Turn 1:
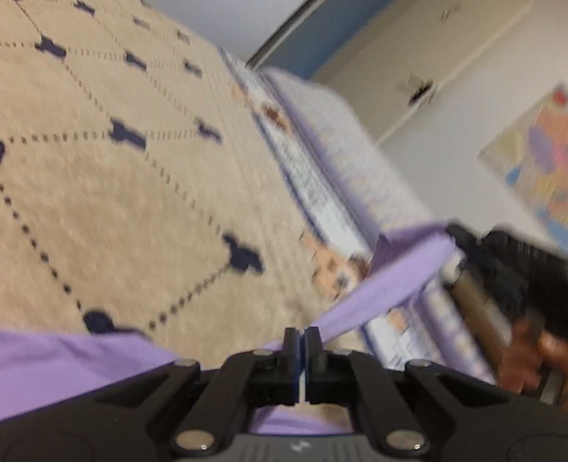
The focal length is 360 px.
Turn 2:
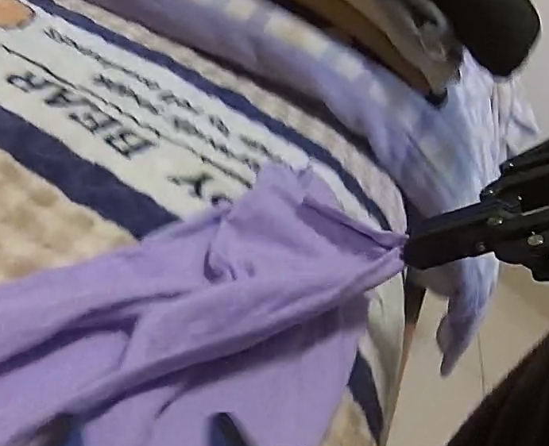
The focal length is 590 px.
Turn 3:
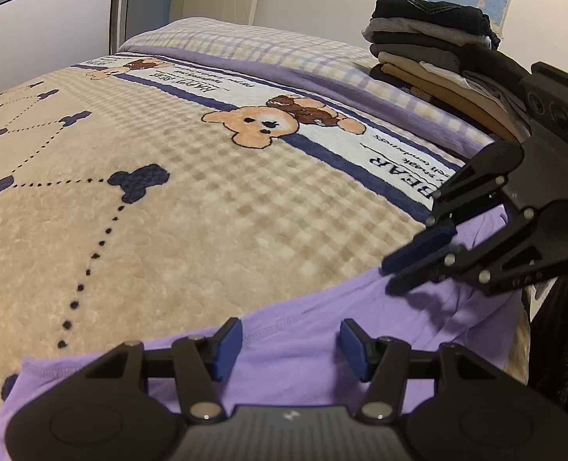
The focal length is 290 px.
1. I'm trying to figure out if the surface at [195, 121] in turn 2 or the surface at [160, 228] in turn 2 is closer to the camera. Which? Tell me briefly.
It looks like the surface at [160, 228] in turn 2 is nearer.
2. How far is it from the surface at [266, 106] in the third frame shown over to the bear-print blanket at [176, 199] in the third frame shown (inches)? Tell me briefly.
Close to 10.6 inches.
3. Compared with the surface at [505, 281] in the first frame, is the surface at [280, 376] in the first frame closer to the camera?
Yep.
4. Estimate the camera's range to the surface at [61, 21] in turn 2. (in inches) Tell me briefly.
The surface at [61, 21] in turn 2 sits about 16.7 inches away.
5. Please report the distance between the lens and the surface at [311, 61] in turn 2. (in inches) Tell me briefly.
I'd say 19.3 inches.
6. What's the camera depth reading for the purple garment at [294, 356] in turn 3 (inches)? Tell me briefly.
Estimated at 5.9 inches.
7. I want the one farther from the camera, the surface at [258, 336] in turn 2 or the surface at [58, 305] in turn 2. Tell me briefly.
My answer is the surface at [258, 336] in turn 2.
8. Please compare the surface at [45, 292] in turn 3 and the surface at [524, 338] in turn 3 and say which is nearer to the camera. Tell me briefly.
The surface at [45, 292] in turn 3 is in front.
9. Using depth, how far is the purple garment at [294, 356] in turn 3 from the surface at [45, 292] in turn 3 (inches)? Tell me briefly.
That's roughly 6.8 inches.
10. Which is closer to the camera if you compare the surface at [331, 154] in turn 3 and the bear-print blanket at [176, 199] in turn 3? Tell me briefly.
the bear-print blanket at [176, 199] in turn 3
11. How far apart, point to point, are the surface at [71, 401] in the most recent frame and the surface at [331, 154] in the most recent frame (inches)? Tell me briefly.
Estimated: 13.9 inches.
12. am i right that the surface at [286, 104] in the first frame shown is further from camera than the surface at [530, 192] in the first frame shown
Nope.
